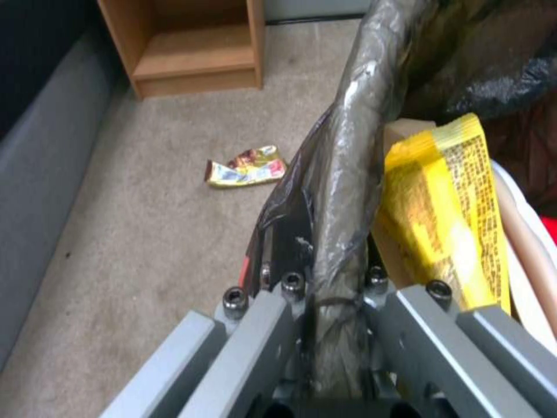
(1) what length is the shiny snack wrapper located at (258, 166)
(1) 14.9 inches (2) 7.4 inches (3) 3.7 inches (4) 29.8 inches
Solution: (2)
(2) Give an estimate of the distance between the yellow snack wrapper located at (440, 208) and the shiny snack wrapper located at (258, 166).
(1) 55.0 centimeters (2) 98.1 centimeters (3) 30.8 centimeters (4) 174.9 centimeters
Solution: (1)
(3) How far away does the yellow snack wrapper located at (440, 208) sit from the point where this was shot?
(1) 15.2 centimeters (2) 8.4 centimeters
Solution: (1)
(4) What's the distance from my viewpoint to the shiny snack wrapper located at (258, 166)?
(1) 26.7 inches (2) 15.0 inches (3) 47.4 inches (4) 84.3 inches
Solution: (1)
